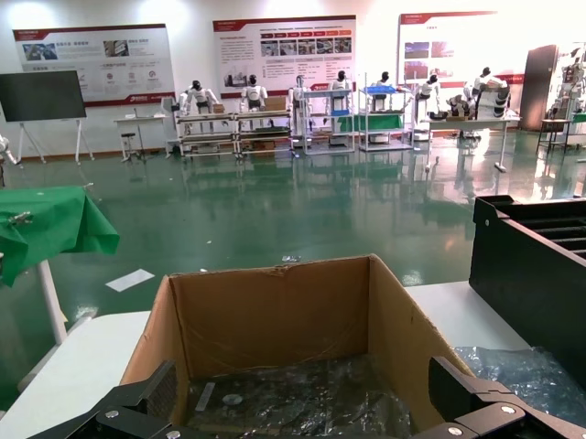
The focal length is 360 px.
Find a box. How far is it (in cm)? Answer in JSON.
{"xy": [222, 322], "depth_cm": 42.3}
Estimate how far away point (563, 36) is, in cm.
616.7
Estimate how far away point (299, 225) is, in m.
3.09
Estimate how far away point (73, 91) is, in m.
5.11
